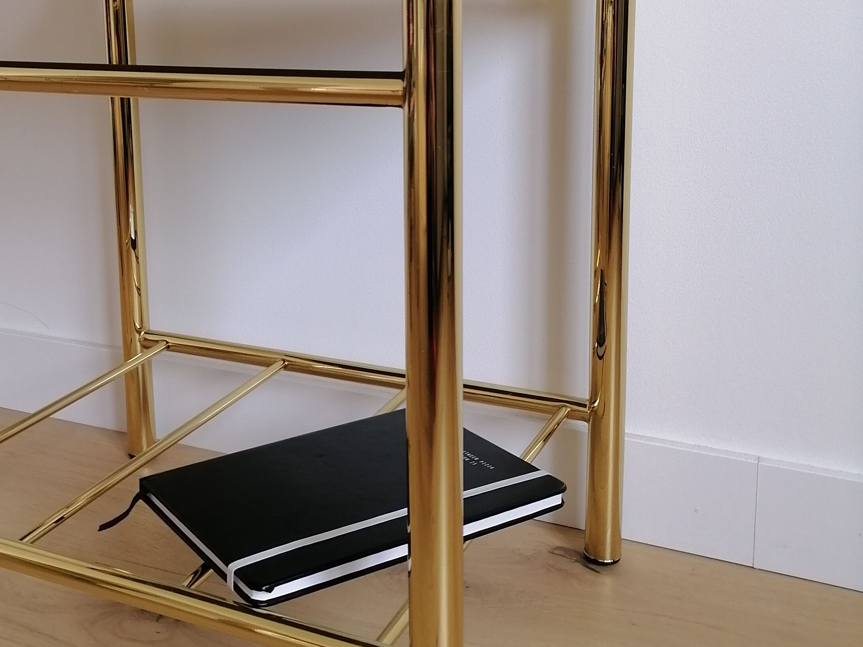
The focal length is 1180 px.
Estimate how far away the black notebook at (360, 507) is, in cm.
71.0
